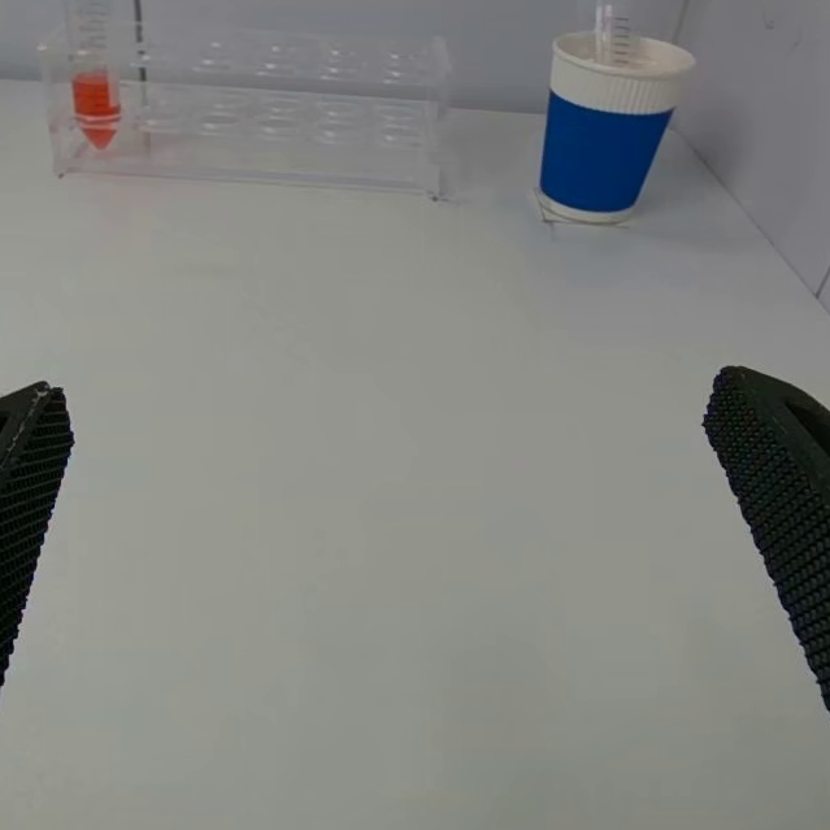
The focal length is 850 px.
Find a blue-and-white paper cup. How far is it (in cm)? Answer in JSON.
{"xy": [608, 99], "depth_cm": 44.9}
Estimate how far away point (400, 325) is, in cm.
40.4
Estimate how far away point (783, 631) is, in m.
0.271
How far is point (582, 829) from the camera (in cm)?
21.8
